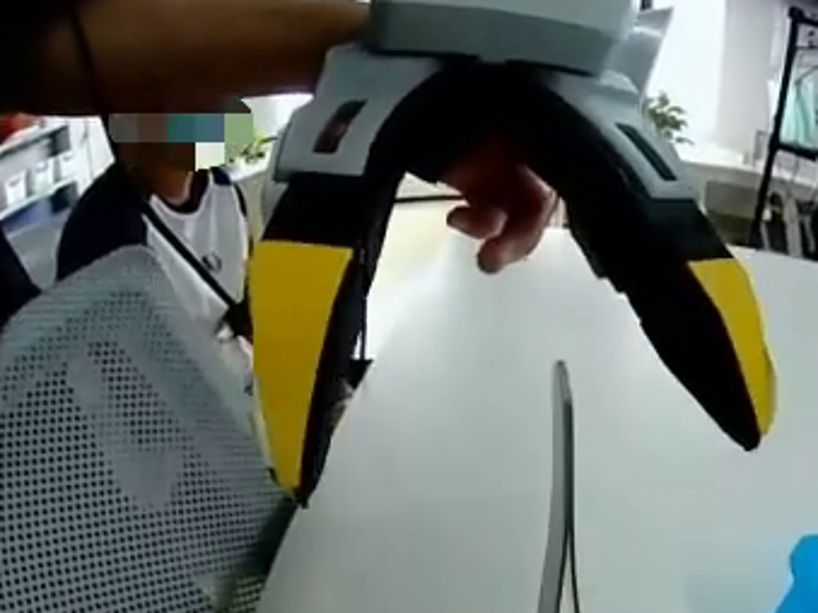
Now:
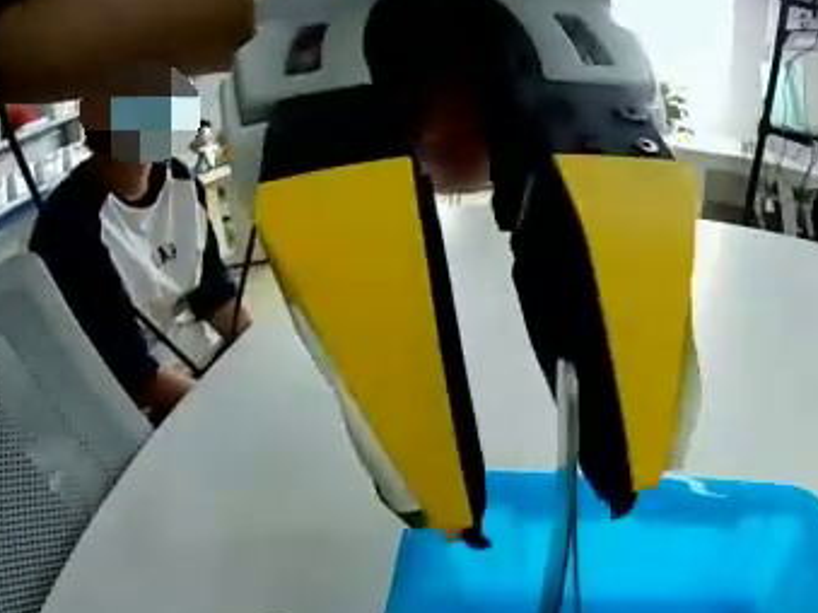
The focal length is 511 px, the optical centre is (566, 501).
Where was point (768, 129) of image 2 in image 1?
[777, 145]
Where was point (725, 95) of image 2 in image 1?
[721, 104]
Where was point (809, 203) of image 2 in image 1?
[809, 215]
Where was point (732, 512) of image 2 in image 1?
out of view
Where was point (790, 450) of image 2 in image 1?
out of view
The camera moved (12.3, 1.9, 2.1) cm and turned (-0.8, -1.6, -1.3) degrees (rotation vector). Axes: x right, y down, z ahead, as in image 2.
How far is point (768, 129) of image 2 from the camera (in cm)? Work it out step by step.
Same point in image 1: (777, 145)
Lens distortion: too large to triangulate
Estimated depth ≈ 129.5 cm
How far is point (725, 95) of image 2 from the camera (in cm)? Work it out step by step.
Same point in image 1: (721, 104)
Lens distortion: too large to triangulate
Estimated depth ≈ 267.6 cm
